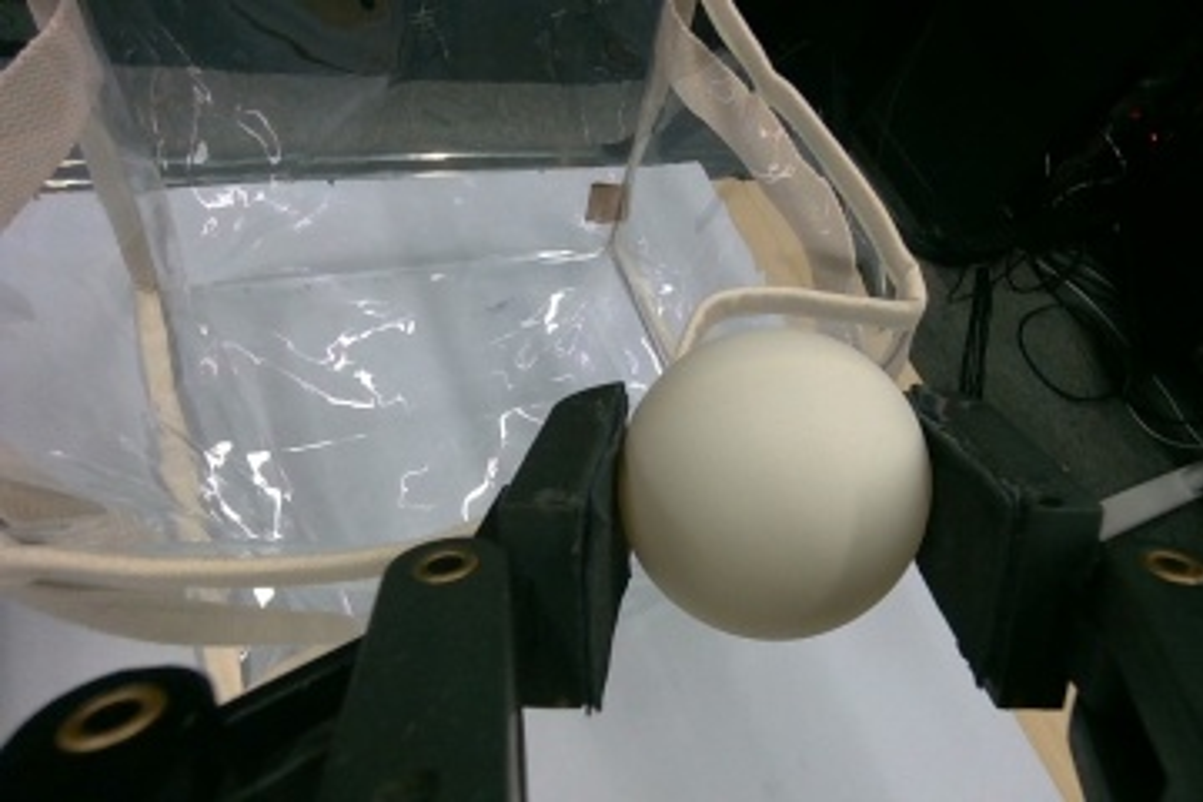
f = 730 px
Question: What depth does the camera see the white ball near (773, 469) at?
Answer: 8.2 centimeters

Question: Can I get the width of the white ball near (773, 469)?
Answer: 3.7 centimeters

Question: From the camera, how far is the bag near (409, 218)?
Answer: 41.5 centimeters

